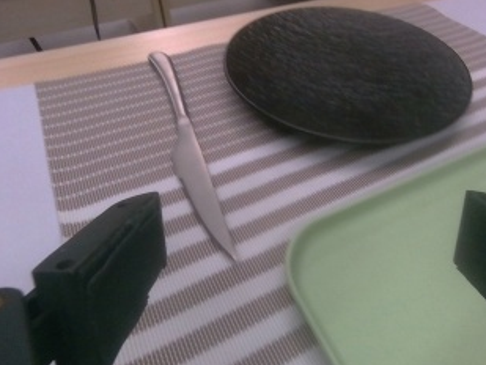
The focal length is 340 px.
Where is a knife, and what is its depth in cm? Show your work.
Pixel: (189, 165)
Opposite edges: (173, 163), (200, 153)
Apparent size = sqrt((200 - 173)^2 + (163 - 153)^2) = 29 px
Actual size: about 1.9 cm
Distance = focal length * actual size / apparent size = 340 * 1.9 / 29 = 22.3 cm
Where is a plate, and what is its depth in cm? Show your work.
Pixel: (346, 76)
Opposite edges: (225, 56), (471, 94)
Apparent size = sqrt((471 - 225)^2 + (94 - 56)^2) = 249 px
Actual size: about 20.1 cm
Distance = focal length * actual size / apparent size = 340 * 20.1 / 249 = 27.4 cm
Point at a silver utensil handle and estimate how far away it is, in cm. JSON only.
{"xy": [159, 60], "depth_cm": 30.8}
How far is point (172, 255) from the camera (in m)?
0.191
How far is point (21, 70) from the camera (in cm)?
33.5
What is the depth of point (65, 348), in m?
0.061
